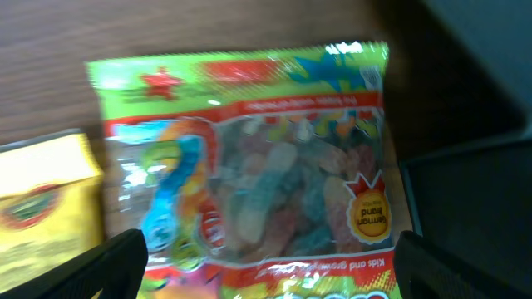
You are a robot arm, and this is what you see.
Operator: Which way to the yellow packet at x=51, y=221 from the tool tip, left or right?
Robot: Hmm, left.
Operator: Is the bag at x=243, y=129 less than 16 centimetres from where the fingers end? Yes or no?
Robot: yes
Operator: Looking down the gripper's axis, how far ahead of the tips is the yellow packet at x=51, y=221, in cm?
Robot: Still 3.1 centimetres.
